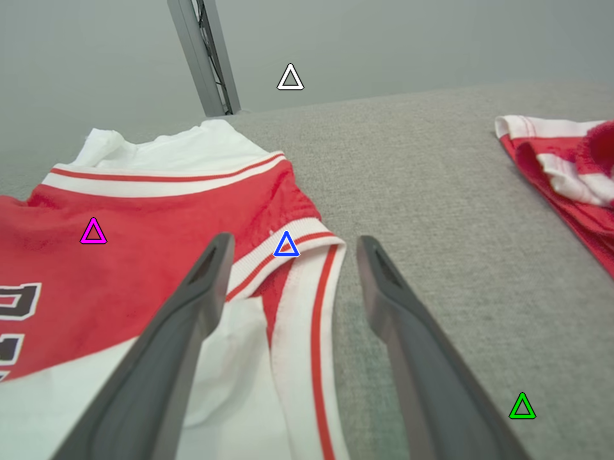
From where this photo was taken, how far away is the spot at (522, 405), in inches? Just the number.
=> 3.9
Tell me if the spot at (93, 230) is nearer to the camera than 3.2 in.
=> Nope
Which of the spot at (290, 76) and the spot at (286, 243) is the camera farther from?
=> spot at (290, 76)
